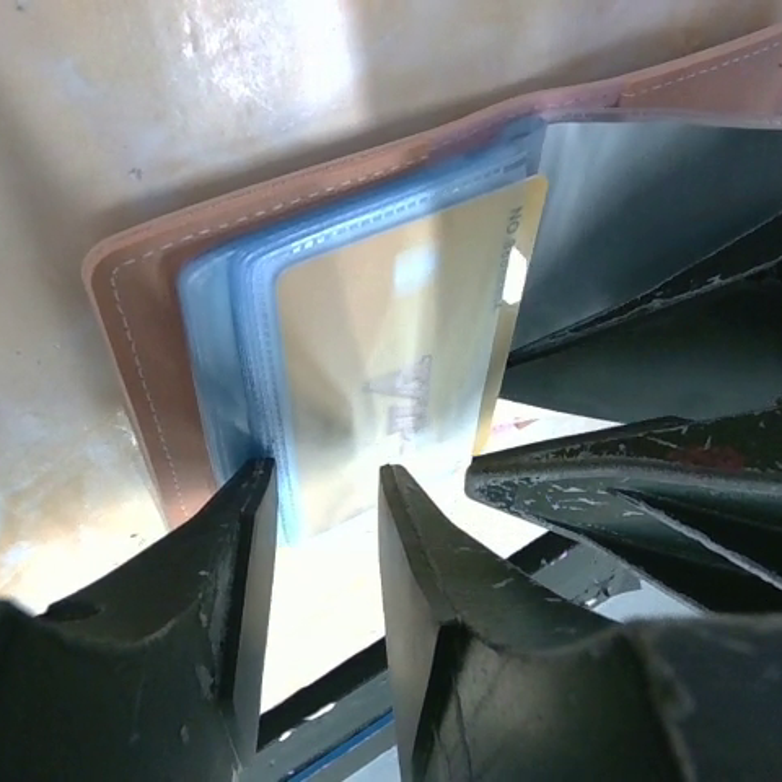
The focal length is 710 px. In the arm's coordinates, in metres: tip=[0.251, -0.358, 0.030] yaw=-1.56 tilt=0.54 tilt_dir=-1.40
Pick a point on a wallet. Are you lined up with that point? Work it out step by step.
Wallet: at (735, 80)
Going straight down, the gripper lands at: (307, 461)
Offset right in the picture ~ 0.111 m
Offset up in the picture ~ 0.059 m
Picture right, in the arm's axes = (cos(yaw), sin(yaw)) = (cos(-1.56), sin(-1.56)) = (0.011, -1.000)
Picture up, in the arm's axes = (-sin(yaw), cos(yaw)) = (1.000, 0.011)
Move = offset right * picture right + offset up * picture up = 0.111 * (0.011, -1.000) + 0.059 * (1.000, 0.011) = (0.060, -0.110) m
Goal = tip + move = (0.251, -0.358) + (0.060, -0.110) = (0.311, -0.468) m
Distance to move = sqrt(0.060**2 + (-0.110)**2) = 0.125 m
Lined up (within 0.02 m)? 0.125 >= 0.02, so no
